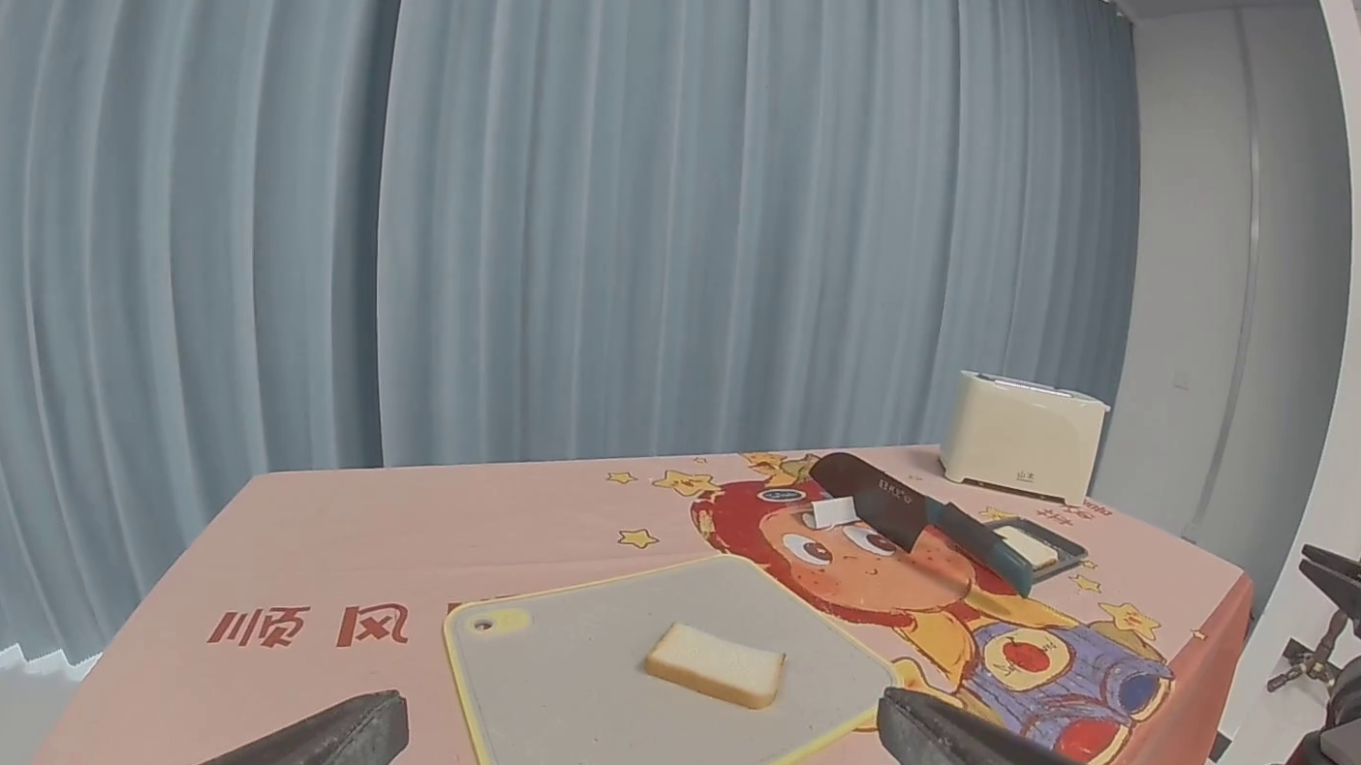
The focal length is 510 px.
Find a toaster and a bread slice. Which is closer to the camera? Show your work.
Toaster: pixel (1028, 439), depth: about 61.3 cm
Bread slice: pixel (698, 660), depth: about 28.9 cm
Compare the depths: 28.9 < 61.3
Answer: bread slice
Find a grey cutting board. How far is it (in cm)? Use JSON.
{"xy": [596, 753], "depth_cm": 23.4}
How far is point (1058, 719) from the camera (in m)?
0.241
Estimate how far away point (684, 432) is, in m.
1.273
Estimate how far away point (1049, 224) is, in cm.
144.6
